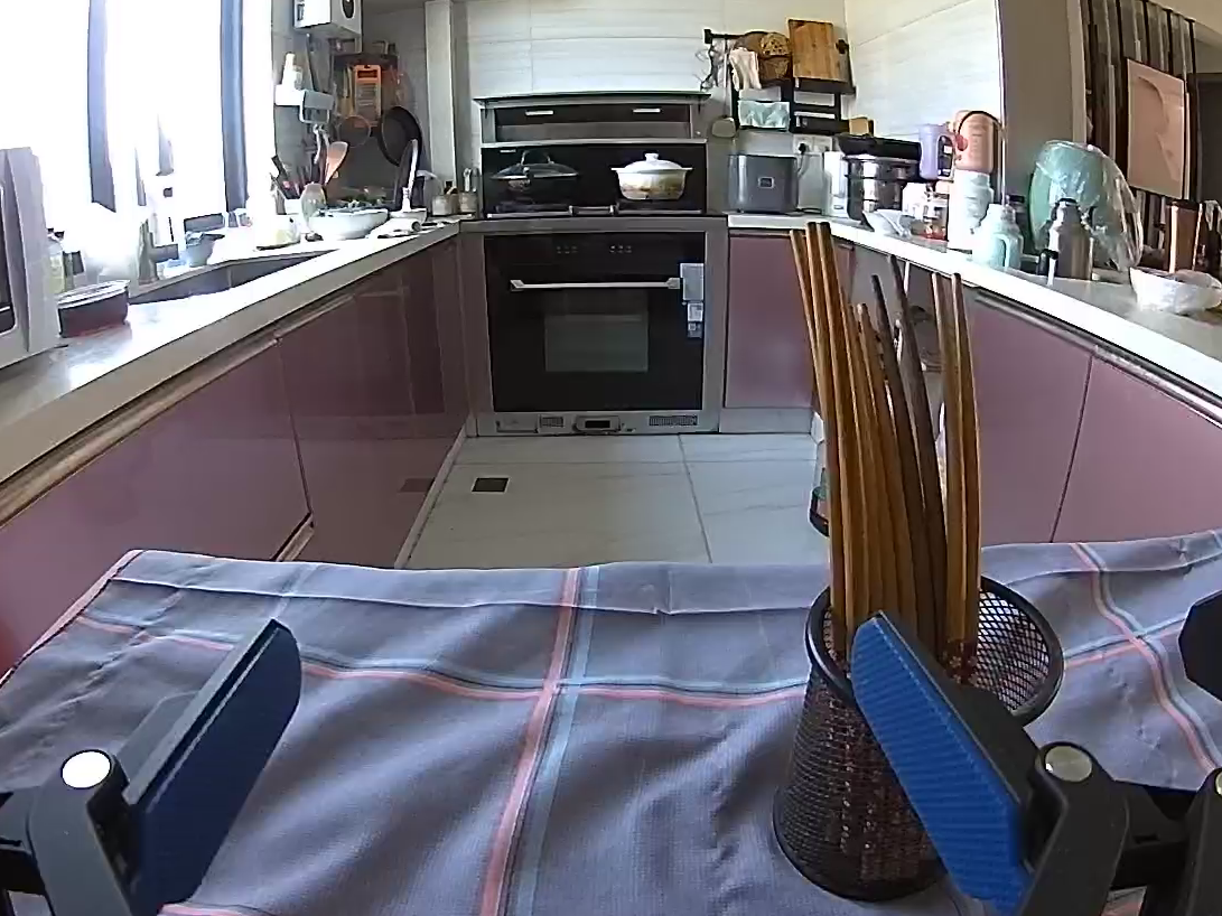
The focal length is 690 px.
* **width across the oven located at <603, 316>:** 0.82 metres
* **d(the grey cloth located at <503, 907>, the oven located at <603, 316>):** 2.26 metres
